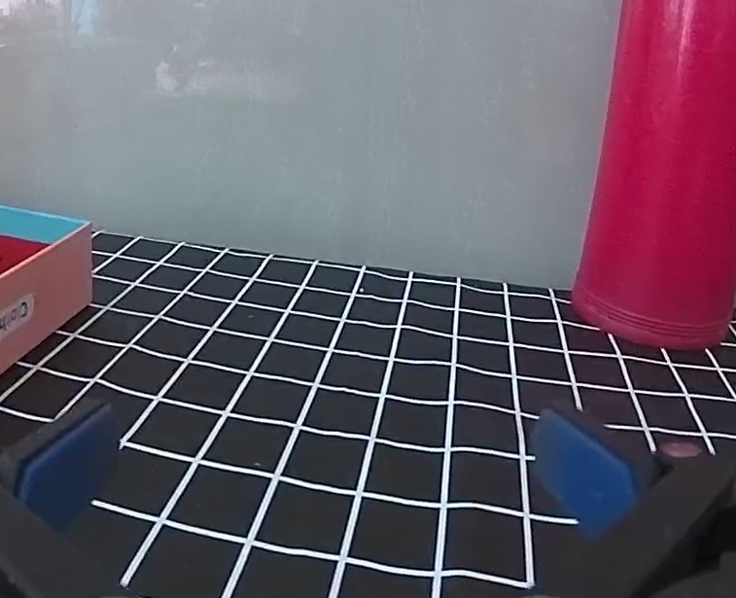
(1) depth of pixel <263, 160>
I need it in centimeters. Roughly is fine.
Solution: It's roughly 62 centimeters from the lens.
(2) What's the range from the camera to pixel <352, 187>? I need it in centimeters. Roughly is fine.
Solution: The depth is 62 centimeters.
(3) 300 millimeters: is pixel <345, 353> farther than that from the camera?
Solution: yep
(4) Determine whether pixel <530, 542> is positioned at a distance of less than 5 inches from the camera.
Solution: nope
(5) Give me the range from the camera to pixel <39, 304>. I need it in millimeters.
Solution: The depth is 402 millimeters.
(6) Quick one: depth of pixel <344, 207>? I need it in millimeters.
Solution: About 629 millimeters.
